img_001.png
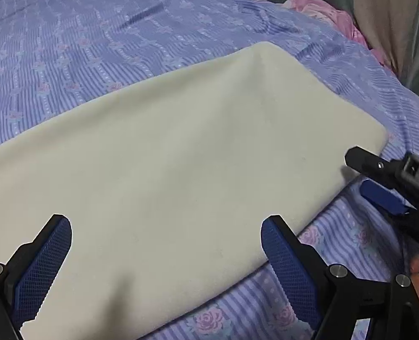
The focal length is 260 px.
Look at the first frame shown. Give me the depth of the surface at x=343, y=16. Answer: 87.1 cm
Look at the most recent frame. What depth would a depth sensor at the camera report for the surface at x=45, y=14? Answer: 59.4 cm
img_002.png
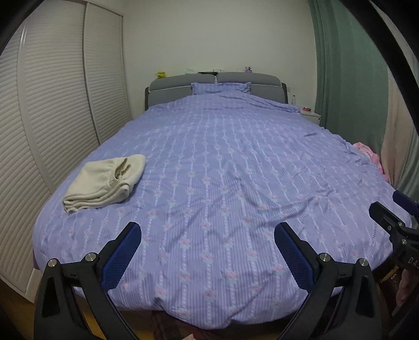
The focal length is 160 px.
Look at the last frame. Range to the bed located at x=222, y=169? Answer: 53.4 cm
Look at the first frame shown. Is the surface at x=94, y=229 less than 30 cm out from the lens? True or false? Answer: True
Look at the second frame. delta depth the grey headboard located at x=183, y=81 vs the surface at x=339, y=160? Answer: 125.5 cm
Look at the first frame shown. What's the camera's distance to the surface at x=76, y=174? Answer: 23.0 cm
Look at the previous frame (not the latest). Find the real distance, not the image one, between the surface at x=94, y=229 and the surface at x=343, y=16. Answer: 119.7 cm
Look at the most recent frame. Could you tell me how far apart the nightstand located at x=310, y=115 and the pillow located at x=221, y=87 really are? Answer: 138.9 cm
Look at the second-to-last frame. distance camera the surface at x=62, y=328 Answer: 14.3 cm
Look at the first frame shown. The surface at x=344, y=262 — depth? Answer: 19.7 cm
